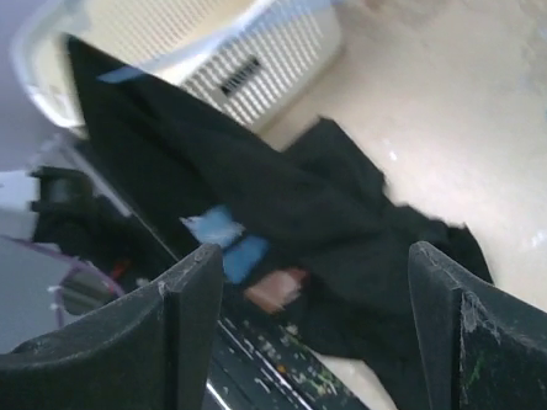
The spot at pixel <338, 280> is at a depth of 427 mm.
The estimated depth of the spot at pixel <54, 287> from the camera is 701 mm.
The spot at pixel <8, 340> sits 696 mm from the camera.
